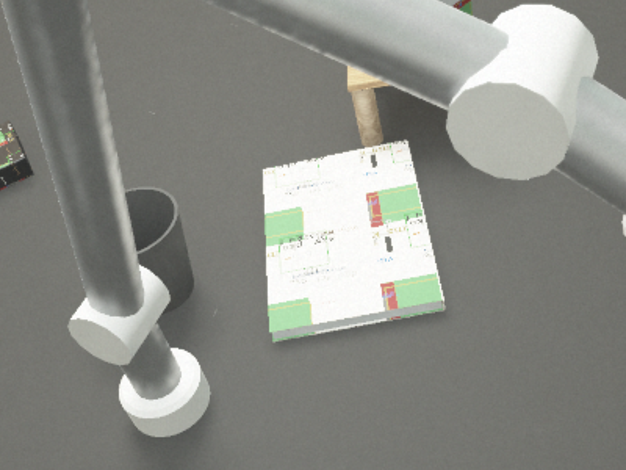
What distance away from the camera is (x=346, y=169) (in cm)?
85.9

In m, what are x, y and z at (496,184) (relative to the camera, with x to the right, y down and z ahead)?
(0.173, -0.048, 0.820)

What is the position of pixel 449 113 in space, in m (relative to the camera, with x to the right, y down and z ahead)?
(0.058, -0.051, 0.370)

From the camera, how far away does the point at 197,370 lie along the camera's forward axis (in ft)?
2.268

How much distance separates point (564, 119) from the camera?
349mm

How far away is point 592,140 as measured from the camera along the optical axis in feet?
1.187

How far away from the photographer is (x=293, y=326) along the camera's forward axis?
72.9 cm

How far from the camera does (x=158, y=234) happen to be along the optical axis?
0.809 meters

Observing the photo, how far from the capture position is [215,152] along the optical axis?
0.947 meters

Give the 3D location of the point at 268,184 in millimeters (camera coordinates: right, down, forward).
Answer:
(-45, -51, 869)

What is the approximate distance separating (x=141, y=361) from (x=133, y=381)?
29mm

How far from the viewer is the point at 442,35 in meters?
0.361

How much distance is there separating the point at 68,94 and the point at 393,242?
39.0 cm

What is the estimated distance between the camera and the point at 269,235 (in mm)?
815
